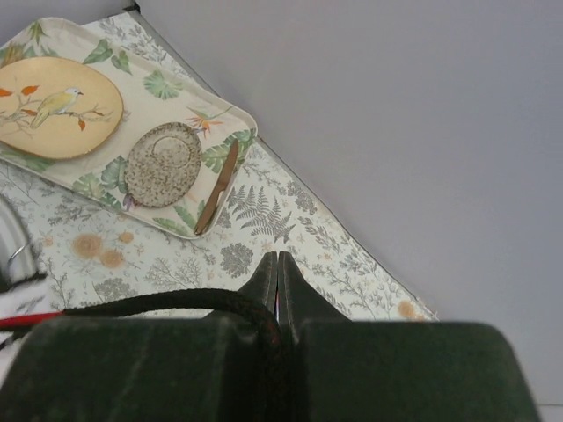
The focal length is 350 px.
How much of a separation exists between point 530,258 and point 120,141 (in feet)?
2.23

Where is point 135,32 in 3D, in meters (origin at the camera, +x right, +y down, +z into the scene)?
(-0.306, -0.381, 0.717)

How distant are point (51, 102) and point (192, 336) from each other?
68.4 centimetres

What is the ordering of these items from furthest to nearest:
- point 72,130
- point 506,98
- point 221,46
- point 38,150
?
1. point 221,46
2. point 72,130
3. point 38,150
4. point 506,98

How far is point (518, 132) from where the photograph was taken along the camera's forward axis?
0.42 m

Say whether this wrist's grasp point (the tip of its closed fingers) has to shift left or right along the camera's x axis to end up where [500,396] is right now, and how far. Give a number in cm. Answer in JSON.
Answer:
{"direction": "right", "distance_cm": 2.0}

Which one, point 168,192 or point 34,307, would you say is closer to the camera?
point 34,307

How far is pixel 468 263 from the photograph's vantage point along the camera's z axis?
23.00 inches

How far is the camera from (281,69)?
23.73 inches

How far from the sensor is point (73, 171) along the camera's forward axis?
54.6 cm

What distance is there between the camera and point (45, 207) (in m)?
0.52

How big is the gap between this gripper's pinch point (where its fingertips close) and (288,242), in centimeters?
49.7

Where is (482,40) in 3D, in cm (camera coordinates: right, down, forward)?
(23.1, -20.2, 39.4)

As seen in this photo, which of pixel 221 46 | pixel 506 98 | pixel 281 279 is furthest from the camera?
pixel 221 46

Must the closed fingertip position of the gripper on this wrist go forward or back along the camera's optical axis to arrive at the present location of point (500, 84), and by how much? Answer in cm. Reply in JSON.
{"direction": "forward", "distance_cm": 25.8}

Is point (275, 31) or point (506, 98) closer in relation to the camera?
point (506, 98)

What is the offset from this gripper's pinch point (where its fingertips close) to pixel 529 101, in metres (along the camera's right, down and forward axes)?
(0.290, -0.151, 0.249)

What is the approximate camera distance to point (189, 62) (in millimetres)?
749

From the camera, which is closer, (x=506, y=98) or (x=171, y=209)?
(x=506, y=98)

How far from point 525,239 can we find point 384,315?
10.74 inches

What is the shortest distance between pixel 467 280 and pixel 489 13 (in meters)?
0.42

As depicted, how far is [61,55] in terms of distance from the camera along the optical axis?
2.058 ft

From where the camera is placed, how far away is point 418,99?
48.1cm

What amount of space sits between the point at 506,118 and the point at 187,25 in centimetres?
59.7

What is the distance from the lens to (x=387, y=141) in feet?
1.81

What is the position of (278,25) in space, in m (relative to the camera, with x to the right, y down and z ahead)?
(-0.006, -0.307, 0.557)

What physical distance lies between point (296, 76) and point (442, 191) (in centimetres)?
30.7
